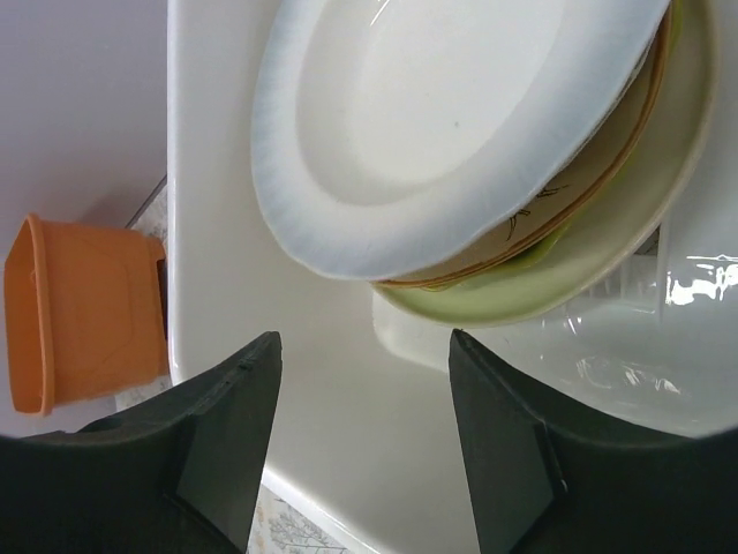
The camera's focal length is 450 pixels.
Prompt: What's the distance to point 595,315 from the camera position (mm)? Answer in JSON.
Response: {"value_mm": 255}

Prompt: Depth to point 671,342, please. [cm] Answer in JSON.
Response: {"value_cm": 22.8}

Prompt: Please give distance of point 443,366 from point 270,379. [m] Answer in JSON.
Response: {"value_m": 0.207}

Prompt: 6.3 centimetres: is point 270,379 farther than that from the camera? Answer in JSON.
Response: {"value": true}

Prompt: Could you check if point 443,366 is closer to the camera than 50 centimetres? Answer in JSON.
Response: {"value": true}

